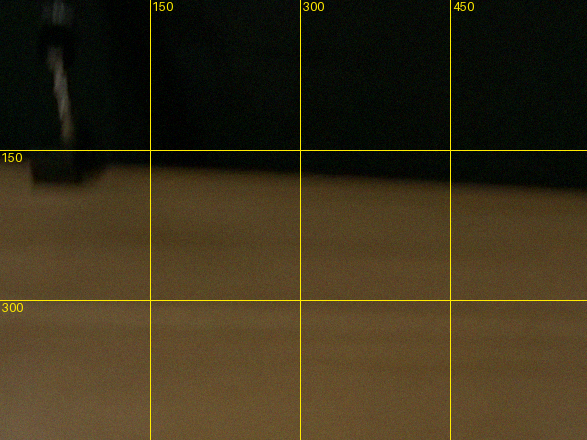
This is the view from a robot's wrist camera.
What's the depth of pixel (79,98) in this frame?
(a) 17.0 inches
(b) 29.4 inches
b
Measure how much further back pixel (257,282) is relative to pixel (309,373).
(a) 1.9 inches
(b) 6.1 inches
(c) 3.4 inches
c
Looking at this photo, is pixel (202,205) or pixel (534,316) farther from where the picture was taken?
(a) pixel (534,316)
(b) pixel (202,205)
b
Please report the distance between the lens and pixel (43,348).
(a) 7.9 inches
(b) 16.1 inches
b
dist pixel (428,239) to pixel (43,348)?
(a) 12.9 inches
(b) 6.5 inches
a
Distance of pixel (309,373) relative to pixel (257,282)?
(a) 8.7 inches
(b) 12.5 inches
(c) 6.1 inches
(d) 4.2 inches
d
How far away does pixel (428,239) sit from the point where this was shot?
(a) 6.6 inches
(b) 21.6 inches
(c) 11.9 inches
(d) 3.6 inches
b
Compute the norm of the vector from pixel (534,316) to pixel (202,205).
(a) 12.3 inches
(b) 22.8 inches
a
